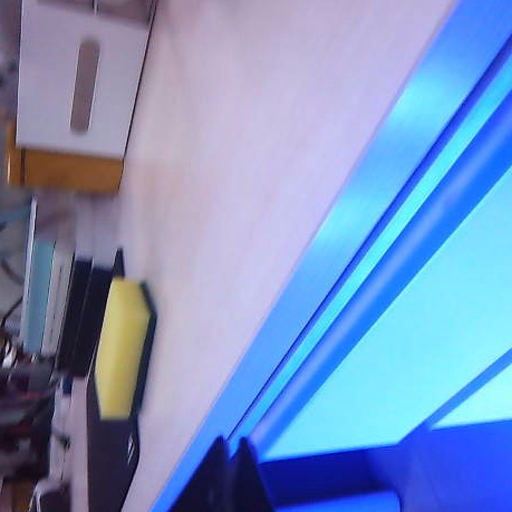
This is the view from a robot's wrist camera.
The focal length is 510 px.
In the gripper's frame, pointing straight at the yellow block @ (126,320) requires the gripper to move down.
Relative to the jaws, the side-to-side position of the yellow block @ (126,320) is 0.121 metres to the left.
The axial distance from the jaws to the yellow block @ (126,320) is 0.261 metres.
